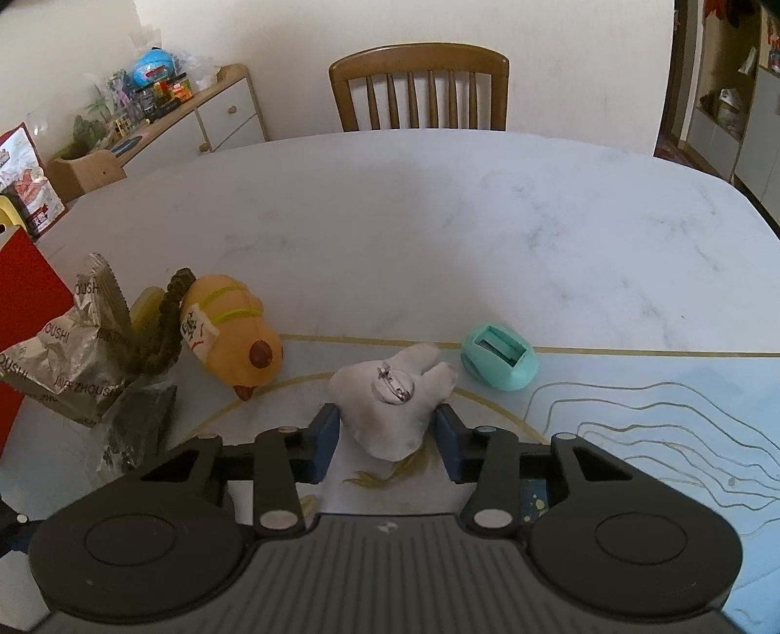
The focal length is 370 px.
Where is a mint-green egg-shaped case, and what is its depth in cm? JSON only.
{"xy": [500, 361], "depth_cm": 16.2}
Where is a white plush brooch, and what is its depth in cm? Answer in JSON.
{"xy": [390, 405], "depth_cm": 13.2}
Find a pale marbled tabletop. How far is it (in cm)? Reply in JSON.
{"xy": [439, 234], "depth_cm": 25.3}
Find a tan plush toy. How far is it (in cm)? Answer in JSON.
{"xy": [234, 337], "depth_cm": 16.6}
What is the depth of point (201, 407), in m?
0.189
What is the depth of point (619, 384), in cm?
16.4
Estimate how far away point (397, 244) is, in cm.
25.2
